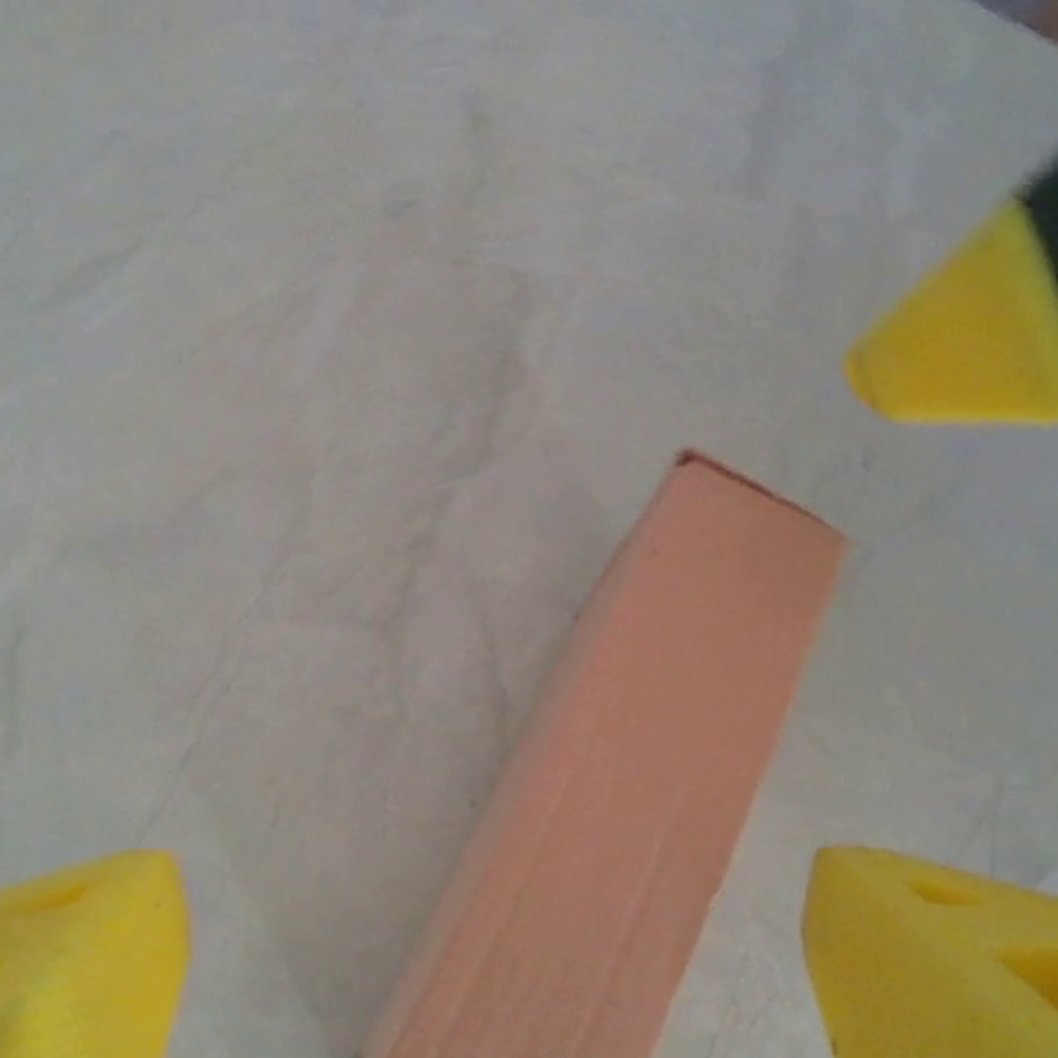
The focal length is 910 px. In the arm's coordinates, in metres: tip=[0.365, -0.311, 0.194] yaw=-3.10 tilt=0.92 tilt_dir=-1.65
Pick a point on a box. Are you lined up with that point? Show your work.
Box: at (616, 807)
Where the gripper would land if lowered straight down: (428, 940)
Error right in the picture ~ 0.035 m
Error up in the picture ~ 0.023 m
Picture right, in the arm's axes = (cos(yaw), sin(yaw)) = (cos(-3.10), sin(-3.10)) = (-0.999, -0.042)
Picture up, in the arm's axes = (-sin(yaw), cos(yaw)) = (0.042, -0.999)
Move = error right * picture right + error up * picture up = 0.035 * (-0.999, -0.042) + 0.023 * (0.042, -0.999) = (-0.034, -0.024) m
Goal = tip + move = (0.365, -0.311) + (-0.034, -0.024) = (0.331, -0.335) m
Distance to move = sqrt((-0.034)**2 + (-0.024)**2) = 0.042 m
Lined up (within 0.02 m)? 0.042 >= 0.02, so no
